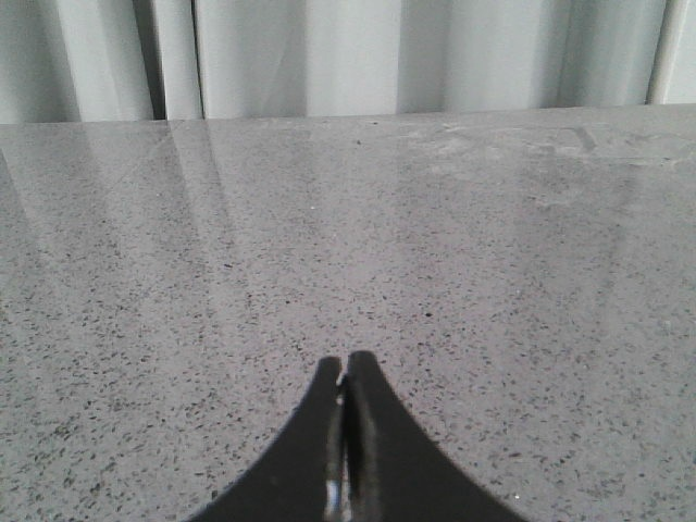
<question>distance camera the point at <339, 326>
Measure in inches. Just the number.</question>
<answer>10</answer>
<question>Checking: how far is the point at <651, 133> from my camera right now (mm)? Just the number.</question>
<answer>534</answer>
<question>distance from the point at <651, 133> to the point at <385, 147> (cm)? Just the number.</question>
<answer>26</answer>
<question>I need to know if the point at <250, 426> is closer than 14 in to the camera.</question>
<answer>yes</answer>
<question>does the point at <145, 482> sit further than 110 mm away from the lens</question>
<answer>yes</answer>
